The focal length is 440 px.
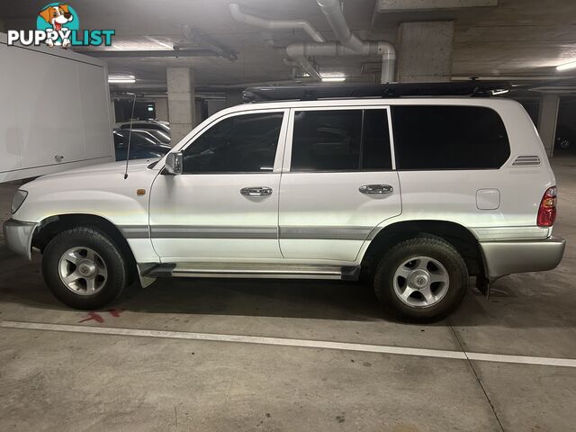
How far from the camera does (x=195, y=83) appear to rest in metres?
23.9

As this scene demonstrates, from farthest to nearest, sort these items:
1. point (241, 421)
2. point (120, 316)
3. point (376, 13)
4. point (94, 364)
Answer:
1. point (376, 13)
2. point (120, 316)
3. point (94, 364)
4. point (241, 421)

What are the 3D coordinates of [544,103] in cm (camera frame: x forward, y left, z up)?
(2695, -1574, 692)

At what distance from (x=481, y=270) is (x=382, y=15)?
592 cm

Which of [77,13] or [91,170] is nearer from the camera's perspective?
[91,170]

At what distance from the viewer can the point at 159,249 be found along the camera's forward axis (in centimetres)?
409

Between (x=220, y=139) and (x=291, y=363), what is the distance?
2061mm

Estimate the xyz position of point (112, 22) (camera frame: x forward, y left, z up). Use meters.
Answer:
(10.09, 4.01, 4.42)

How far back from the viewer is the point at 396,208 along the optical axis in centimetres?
376

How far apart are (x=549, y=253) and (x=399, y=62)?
623 centimetres

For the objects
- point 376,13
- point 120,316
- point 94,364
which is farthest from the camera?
point 376,13

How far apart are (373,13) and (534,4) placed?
2874 millimetres

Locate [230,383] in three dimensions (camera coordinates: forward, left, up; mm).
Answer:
(3104, 403, -1184)

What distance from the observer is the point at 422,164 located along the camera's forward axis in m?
3.81

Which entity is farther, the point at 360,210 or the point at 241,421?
the point at 360,210

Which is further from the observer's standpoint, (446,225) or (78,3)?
(78,3)

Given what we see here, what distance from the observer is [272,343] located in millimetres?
3691

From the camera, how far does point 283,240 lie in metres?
3.93

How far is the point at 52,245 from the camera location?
13.8ft

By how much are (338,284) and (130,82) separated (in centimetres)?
1889

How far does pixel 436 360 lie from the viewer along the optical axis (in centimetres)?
342

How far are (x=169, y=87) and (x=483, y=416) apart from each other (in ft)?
56.0

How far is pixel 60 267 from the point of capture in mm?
4215
